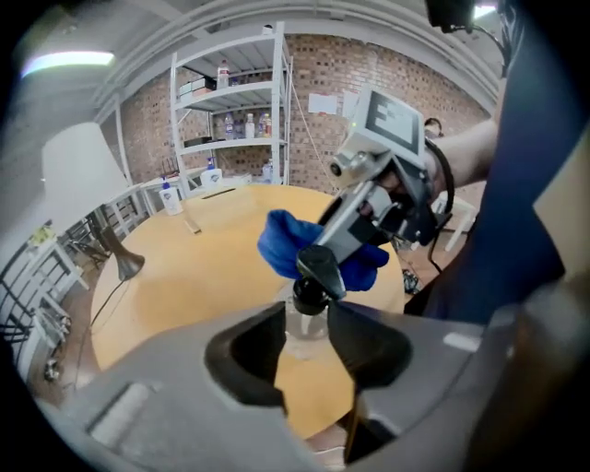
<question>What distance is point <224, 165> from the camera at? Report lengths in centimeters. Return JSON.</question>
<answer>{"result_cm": 154.2}</answer>
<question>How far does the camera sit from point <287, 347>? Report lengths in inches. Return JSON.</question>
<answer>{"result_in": 6.6}</answer>
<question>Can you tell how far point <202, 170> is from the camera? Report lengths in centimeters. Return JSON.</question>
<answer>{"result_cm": 141.9}</answer>
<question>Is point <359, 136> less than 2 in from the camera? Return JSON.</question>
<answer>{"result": false}</answer>
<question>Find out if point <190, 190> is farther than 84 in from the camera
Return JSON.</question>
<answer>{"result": false}</answer>
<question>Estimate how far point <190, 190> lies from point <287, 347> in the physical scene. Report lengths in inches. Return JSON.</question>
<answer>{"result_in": 62.8}</answer>
